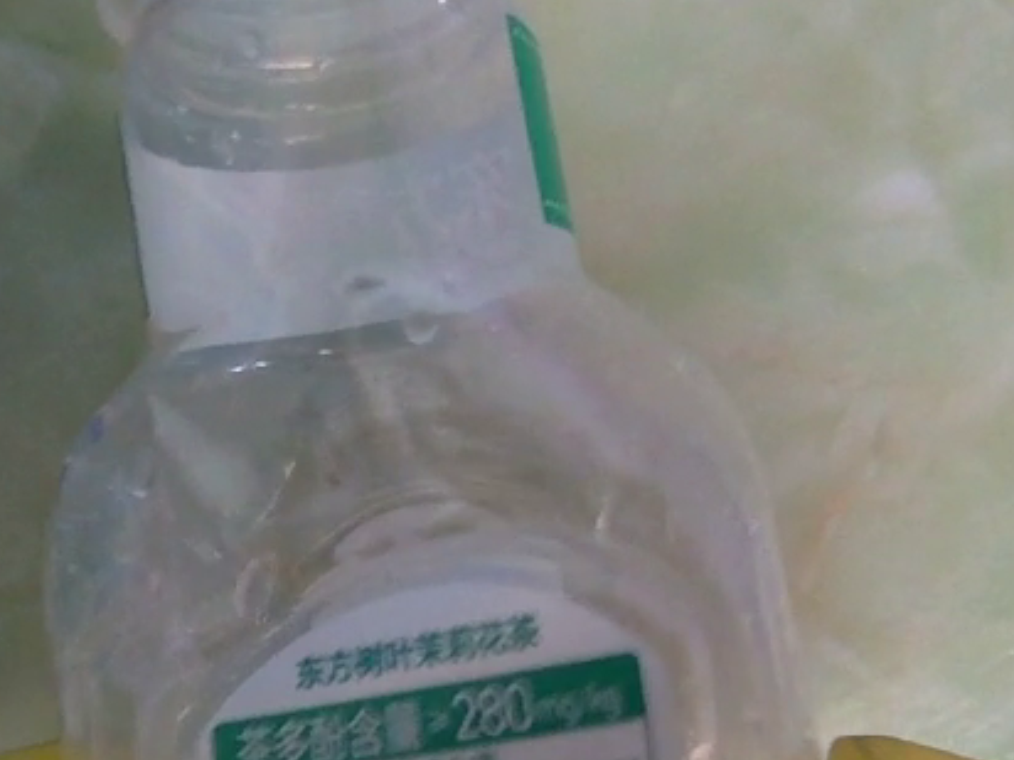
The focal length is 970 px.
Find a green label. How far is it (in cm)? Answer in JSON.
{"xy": [574, 697], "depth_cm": 6.4}
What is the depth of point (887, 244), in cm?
12.2
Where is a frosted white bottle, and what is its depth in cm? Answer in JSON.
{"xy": [436, 729], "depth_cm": 6.3}
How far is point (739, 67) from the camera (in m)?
0.122
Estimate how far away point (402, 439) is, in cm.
6.9
